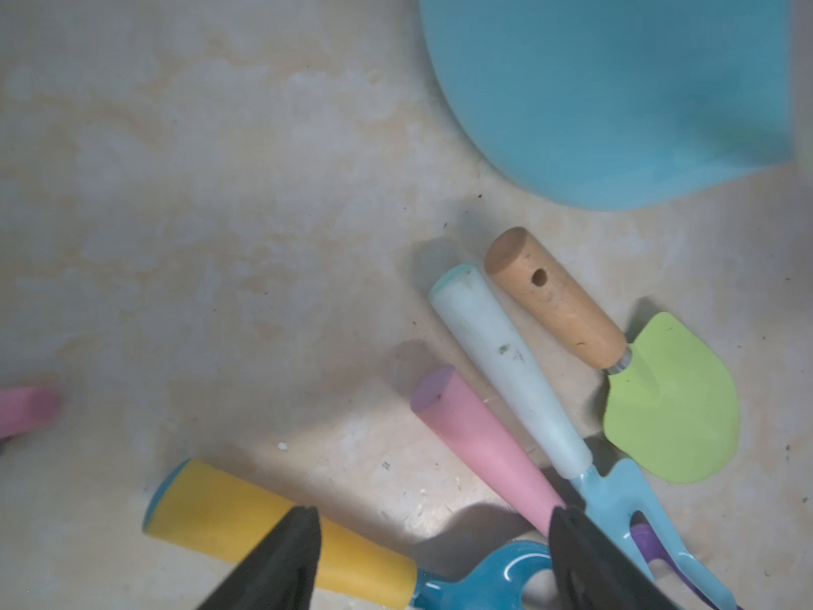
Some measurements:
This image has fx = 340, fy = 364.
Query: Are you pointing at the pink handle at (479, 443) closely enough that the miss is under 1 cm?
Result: Nope
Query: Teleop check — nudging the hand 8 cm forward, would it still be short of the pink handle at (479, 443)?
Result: Nope
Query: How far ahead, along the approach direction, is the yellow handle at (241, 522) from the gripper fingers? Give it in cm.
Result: 1.5
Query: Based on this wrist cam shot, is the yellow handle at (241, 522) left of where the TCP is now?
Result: Yep
